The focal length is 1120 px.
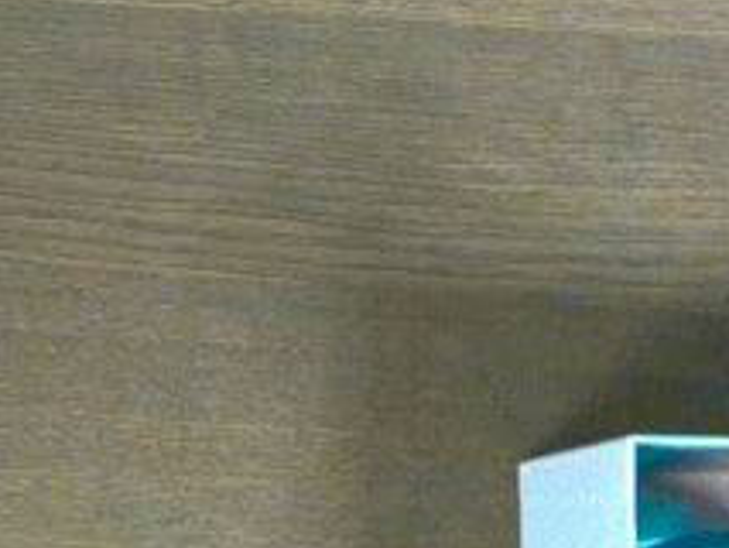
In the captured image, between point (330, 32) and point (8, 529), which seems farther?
point (330, 32)

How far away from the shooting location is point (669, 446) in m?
0.315

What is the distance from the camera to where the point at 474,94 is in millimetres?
436

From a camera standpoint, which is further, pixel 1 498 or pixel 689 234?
pixel 689 234

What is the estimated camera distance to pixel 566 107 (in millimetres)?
440

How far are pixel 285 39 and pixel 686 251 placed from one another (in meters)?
0.167

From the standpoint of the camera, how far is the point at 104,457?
37.7cm

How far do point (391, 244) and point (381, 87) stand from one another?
2.45 inches

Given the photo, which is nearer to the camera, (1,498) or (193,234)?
(1,498)

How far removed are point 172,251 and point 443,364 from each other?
0.105 m

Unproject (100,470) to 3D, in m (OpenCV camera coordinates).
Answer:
(-0.092, 0.068, 0.376)

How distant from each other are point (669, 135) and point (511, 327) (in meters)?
0.098

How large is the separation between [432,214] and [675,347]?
0.098 meters

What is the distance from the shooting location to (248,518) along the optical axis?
380 millimetres

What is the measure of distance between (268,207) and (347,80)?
2.33 inches

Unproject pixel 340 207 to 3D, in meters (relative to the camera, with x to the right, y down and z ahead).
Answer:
(-0.010, -0.024, 0.415)

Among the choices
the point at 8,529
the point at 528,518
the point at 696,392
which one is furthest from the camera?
the point at 696,392

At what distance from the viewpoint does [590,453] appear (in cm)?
33.5

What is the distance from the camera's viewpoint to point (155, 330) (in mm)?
392

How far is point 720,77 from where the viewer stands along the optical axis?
1.490 feet

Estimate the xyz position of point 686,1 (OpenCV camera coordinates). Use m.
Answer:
(0.121, -0.105, 0.461)

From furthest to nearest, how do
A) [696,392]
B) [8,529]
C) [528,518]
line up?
[696,392], [528,518], [8,529]

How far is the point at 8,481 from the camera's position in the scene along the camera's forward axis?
1.210ft
